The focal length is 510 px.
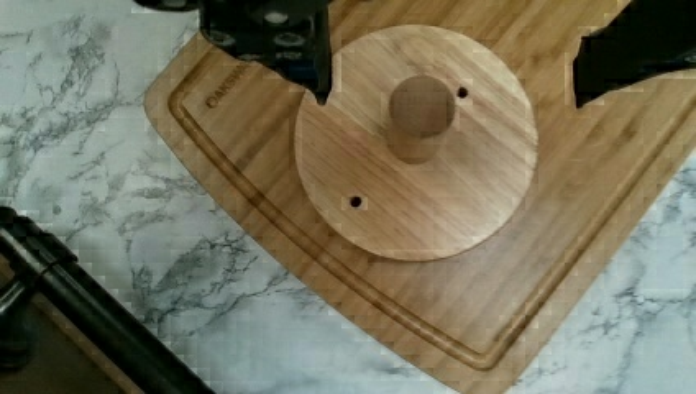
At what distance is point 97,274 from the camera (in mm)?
346

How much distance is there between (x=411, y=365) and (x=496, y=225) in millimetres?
105

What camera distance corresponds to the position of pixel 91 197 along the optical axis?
35.4 centimetres

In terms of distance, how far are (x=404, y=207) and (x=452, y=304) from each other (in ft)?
0.223

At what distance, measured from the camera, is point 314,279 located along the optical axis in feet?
1.034

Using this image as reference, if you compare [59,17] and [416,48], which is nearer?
[416,48]

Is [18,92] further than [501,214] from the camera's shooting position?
Yes

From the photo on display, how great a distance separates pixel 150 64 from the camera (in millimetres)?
365

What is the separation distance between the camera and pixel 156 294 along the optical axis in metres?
0.341

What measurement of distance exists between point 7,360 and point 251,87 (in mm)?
205

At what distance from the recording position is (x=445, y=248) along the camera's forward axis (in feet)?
0.951

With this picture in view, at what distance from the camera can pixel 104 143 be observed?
35.9 centimetres

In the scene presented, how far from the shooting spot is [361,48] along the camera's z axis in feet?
1.013

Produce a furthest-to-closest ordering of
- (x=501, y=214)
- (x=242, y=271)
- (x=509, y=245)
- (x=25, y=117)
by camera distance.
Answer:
(x=25, y=117) → (x=242, y=271) → (x=509, y=245) → (x=501, y=214)

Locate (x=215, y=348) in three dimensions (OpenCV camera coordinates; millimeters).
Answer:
(-92, 102, 332)

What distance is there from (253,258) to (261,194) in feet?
0.148

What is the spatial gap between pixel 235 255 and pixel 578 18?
0.273m

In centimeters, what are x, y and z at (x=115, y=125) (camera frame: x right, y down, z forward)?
(-17.0, -4.7, 36.0)

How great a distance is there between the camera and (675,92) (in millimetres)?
321

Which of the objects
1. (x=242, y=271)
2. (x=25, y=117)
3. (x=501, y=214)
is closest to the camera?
(x=501, y=214)

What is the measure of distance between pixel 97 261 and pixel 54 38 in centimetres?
16.8

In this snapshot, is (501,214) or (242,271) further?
(242,271)

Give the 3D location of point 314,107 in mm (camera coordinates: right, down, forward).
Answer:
(-25, -51, 305)
